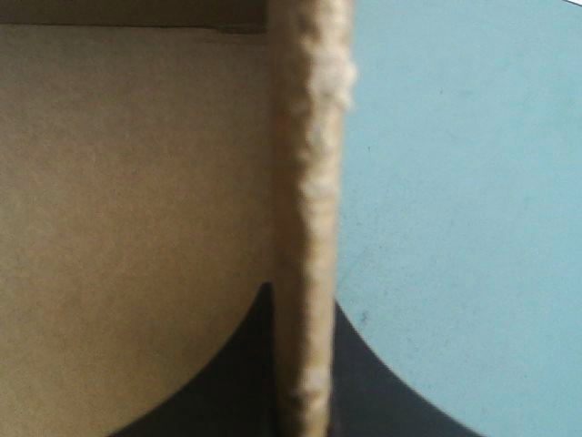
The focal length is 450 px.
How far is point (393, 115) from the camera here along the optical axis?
409mm

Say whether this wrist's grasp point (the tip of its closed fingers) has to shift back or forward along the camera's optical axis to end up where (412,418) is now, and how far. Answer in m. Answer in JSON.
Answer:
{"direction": "back", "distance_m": 0.058}

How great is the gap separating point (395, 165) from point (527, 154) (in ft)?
0.39

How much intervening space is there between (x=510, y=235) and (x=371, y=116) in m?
0.16

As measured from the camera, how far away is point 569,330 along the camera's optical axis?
366mm

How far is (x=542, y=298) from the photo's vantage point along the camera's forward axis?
37.2cm

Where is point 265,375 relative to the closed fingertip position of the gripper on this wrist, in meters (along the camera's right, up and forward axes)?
(-0.006, 0.002, -0.046)

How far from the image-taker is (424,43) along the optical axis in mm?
428

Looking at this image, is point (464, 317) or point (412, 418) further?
point (464, 317)

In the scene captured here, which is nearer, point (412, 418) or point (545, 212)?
point (412, 418)

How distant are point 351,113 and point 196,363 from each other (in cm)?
29.5

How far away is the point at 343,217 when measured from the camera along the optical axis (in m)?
0.38

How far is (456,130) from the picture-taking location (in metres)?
0.41

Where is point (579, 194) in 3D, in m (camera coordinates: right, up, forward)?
(0.252, 0.003, 0.394)

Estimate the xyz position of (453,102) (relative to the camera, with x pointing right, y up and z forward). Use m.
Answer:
(0.149, 0.087, 0.413)

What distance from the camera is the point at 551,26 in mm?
435

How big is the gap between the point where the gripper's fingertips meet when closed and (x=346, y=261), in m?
0.26

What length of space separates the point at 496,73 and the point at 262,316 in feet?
1.33

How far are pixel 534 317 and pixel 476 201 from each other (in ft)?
0.34

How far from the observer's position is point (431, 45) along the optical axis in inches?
16.83

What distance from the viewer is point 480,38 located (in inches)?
16.94

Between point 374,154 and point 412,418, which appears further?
point 374,154

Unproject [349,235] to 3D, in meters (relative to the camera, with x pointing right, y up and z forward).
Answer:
(0.051, -0.032, 0.381)

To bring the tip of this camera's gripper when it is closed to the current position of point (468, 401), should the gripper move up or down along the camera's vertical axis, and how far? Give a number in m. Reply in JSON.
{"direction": "down", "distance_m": 0.125}

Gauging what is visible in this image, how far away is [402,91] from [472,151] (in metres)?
0.08
